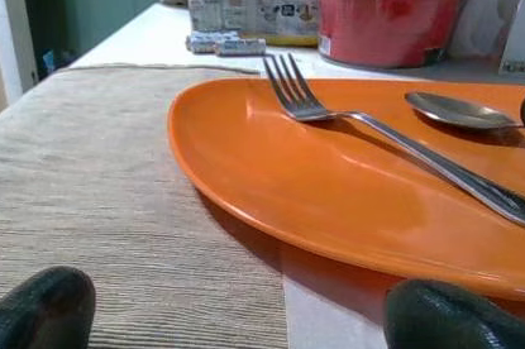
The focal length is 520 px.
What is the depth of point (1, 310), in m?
0.078
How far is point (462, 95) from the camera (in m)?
0.295
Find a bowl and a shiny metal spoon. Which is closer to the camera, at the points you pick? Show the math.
Bowl: pixel (390, 3), depth ≈ 37.6 cm
Shiny metal spoon: pixel (445, 110), depth ≈ 27.7 cm
Compare the depths: 27.7 < 37.6
Answer: shiny metal spoon
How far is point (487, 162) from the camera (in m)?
0.235
